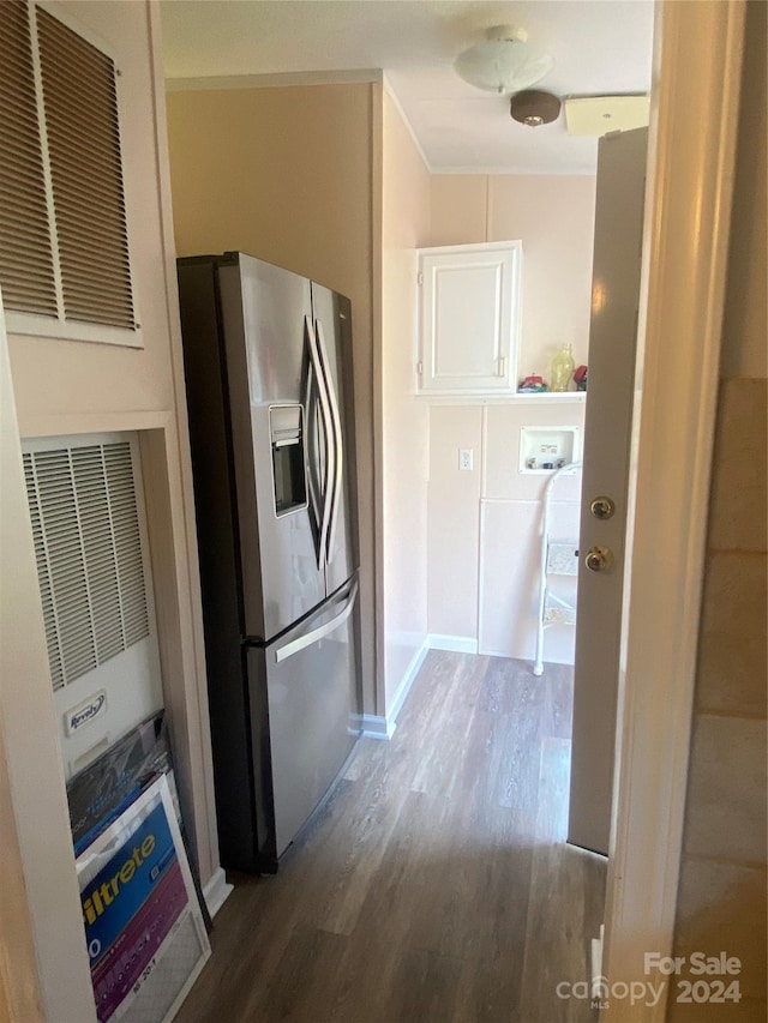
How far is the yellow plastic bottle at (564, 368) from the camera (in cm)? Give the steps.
Edges: (564, 344), (561, 392)
True span ≈ 23.2 cm
Span in the image = sqrt((564 - 561)^2 + (392 - 344)^2) = 48 px
Focal length ≈ 630 px
Distance = focal length * true span / span in the image = 630 * 23.2 / 48 = 304.5 cm
